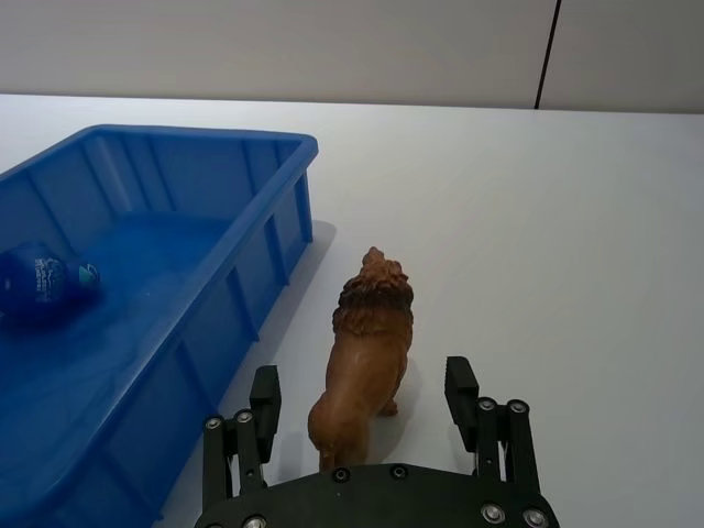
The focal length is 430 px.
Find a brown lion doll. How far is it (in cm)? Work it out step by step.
Position in the image: (369, 352)
Opposite edges: (330, 354), (405, 372)
Span in the image = √((405 − 330)² + (372 − 354)²) = 77 px
Real span ≈ 3.2 cm
Distance from the camera = focal length × real span ÷ span in the image = 430 × 3.2 ÷ 77 = 17.9 cm
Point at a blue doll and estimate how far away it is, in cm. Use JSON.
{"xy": [39, 284], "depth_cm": 23.3}
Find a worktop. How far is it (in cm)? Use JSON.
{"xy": [528, 198], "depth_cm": 34.3}
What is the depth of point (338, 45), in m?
0.496
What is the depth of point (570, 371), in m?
0.216
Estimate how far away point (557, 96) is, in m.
0.480
